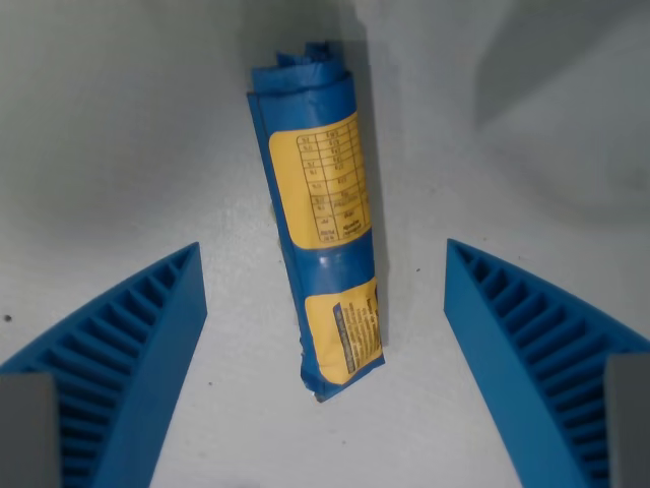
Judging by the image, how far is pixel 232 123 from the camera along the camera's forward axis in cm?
24.8

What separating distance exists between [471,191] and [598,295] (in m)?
0.082

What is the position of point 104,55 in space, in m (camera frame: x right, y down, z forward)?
(-0.085, -0.074, 0.236)

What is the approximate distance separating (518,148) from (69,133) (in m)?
0.183

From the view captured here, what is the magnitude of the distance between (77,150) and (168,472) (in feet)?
0.594

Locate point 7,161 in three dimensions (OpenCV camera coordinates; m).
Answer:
(-0.132, -0.037, 0.255)

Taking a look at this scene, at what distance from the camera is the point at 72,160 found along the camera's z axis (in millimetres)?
255

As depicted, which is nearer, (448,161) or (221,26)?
(221,26)

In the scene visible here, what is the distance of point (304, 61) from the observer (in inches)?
8.55

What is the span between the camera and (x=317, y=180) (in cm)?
22.9

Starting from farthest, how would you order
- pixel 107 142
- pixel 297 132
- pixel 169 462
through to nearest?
pixel 169 462, pixel 107 142, pixel 297 132

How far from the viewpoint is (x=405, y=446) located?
0.330m

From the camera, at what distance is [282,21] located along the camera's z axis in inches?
9.07

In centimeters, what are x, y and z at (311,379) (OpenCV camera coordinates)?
(-0.8, 5.8, 27.5)

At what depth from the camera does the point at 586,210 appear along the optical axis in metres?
0.266

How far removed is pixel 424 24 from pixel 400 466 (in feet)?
0.745

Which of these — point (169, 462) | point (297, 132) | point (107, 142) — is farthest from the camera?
point (169, 462)

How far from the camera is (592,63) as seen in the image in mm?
238

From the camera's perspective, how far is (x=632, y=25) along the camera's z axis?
0.232 metres

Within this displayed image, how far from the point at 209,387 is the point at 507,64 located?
20.4cm

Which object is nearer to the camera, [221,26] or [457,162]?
[221,26]

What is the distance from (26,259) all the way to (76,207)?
0.037m
